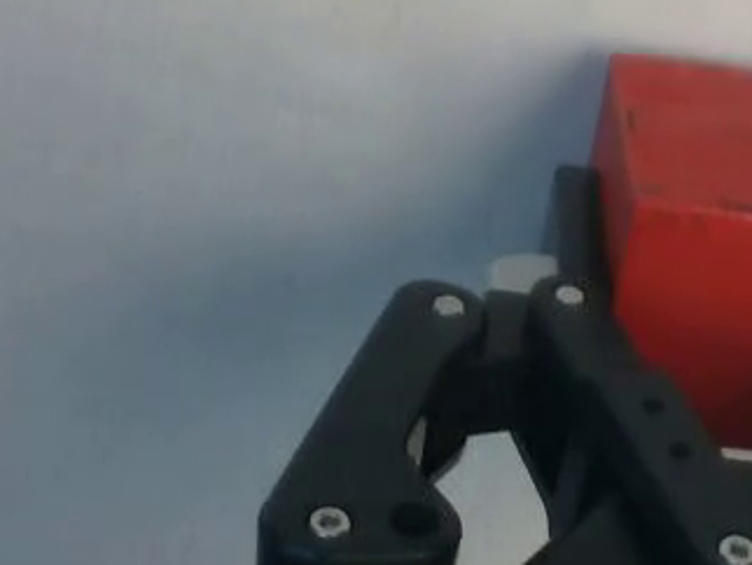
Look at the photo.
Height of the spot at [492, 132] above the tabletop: 0.000 m
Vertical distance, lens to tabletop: 0.241 m
